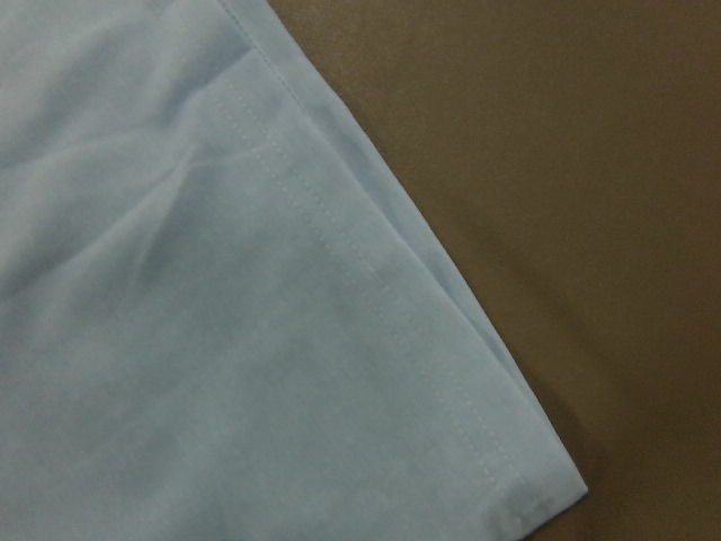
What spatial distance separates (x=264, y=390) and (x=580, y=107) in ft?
0.42

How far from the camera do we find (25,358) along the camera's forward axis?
0.16 meters

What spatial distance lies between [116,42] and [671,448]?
208 mm

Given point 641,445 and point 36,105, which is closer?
point 641,445

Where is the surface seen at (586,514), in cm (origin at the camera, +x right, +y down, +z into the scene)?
(6.2, 6.8, 14.4)

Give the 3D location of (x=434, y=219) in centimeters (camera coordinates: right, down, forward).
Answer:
(2.2, -1.5, 15.8)

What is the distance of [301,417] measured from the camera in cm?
15.0

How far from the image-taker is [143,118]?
0.16m

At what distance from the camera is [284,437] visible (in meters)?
0.15

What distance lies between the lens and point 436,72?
16.5 centimetres

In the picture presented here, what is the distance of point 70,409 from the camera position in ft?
0.50

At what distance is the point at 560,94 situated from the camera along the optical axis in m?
0.16

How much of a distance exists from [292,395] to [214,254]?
4.8 centimetres

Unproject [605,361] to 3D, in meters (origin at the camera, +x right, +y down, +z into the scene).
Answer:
(0.070, 0.026, 0.149)

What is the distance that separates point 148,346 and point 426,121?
0.357ft

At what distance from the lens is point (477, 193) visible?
0.520 ft

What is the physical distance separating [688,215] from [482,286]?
2.54 inches

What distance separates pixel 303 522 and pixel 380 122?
12.0 cm

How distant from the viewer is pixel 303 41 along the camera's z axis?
0.554 ft
